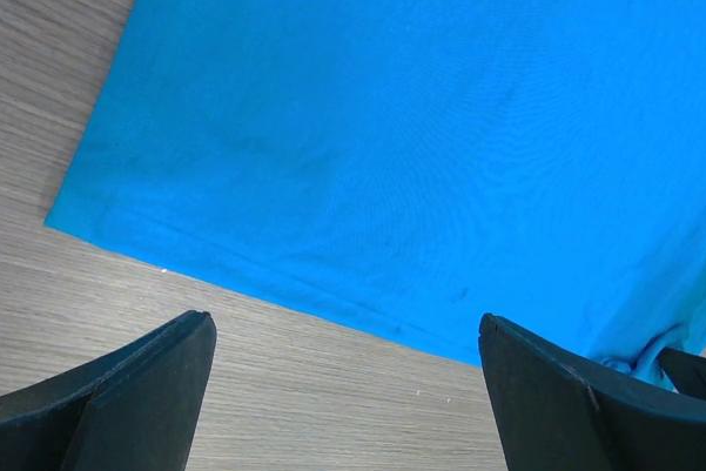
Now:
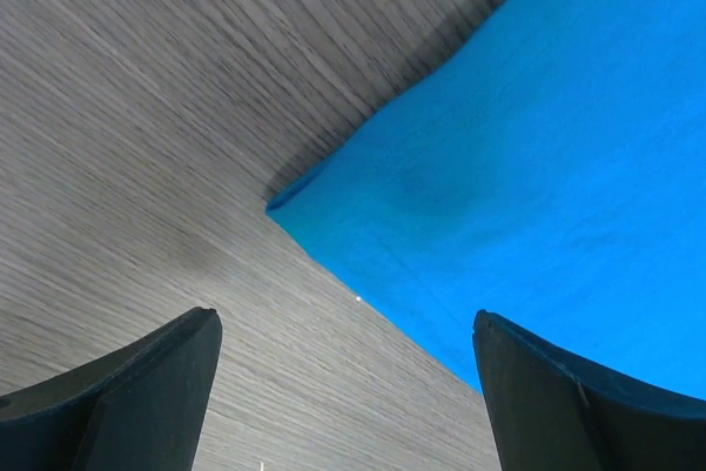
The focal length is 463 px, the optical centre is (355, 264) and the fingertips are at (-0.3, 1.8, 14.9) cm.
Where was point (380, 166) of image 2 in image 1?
[111, 162]
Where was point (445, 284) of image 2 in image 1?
[225, 235]
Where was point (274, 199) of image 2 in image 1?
[48, 213]
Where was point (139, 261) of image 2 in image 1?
out of view
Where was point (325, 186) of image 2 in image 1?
[78, 189]
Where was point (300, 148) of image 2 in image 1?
[48, 170]
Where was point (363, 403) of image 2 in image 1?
[225, 360]
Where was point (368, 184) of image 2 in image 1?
[112, 178]
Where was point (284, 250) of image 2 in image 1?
[81, 251]
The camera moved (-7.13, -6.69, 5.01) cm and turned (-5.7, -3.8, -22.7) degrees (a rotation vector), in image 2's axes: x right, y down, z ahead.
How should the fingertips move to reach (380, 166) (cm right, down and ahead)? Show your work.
Same point in image 1: (111, 162)
Lens distortion: small
Without the rotation = (111, 162) rotated by (5.7, 3.8, 22.7) degrees = (207, 35)
Disparity in x = 207 - 380 = -173 px
Pixels from centre = 207 - 355 = -148 px
Depth = (focal length × move right - pixels from centre × move ahead) / disparity = (463 × (-7.13) - (-148) × 5.01) / (-173) = (-3301.19 - (-741.48)) / (-173) = -2559.71 / (-173) = 14.8 cm
Right of the camera = (x - centre x) × depth / focal length = (380 - 355) × 14.8 / 463 = 0.8 cm
Down from the camera = (y - centre y) × depth / focal length = (166 - 264) × 14.8 / 463 = -3.1 cm
From the fingertips = (right, down, depth) - fingertips = (0.8, -3.1, 14.8) - (-0.3, 1.8, 14.9) = (1.1, -4.9, -0.1) cm
Between the fingers? no
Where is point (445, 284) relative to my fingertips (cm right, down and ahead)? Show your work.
Same point in image 1: (225, 235)
Lens distortion: small
Without the rotation = (225, 235) rotated by (5.7, 3.8, 22.7) degrees = (285, 148)
Disparity in x = 285 - 445 = -160 px
Pixels from centre = 285 - 355 = -70 px
Depth = (focal length × move right - pixels from centre × move ahead) / disparity = (463 × (-7.13) - (-70) × 5.01) / (-160) = (-3301.19 - (-350.7)) / (-160) = -2950.49 / (-160) = 18.4 cm
Right of the camera = (x - centre x) × depth / focal length = (445 - 355) × 18.4 / 463 = 3.6 cm
Down from the camera = (y - centre y) × depth / focal length = (284 - 264) × 18.4 / 463 = 0.8 cm
From the fingertips = (right, down, depth) - fingertips = (3.6, 0.8, 18.4) - (-0.3, 1.8, 14.9) = (3.9, -1.0, 3.5) cm
Between the fingers? no
